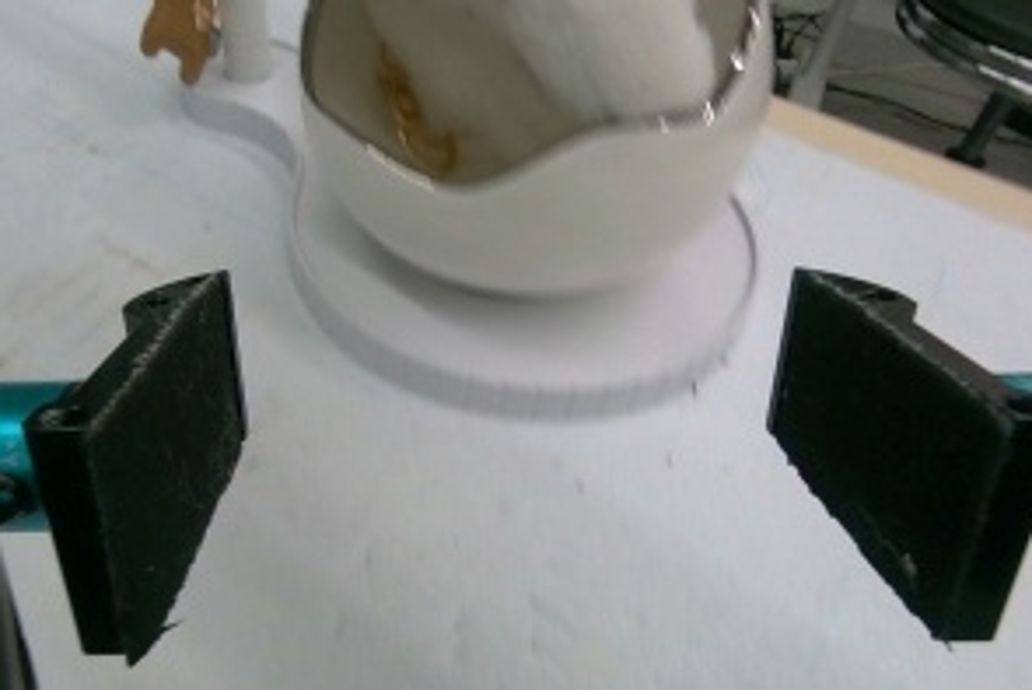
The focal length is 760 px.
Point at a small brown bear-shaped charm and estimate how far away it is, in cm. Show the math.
Position in the image: (173, 26)
Edges: (147, 15), (216, 5)
Apparent span = sqrt((216 - 147)^2 + (15 - 5)^2) = 70 px
Real span ≈ 2.6 cm
Distance from the camera = focal length * real span / apparent span = 760 * 2.6 / 70 = 28.2 cm
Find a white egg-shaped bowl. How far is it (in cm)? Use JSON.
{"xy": [564, 225], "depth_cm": 18.7}
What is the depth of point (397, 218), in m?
0.203
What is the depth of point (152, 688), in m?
0.167
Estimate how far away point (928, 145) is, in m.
1.603
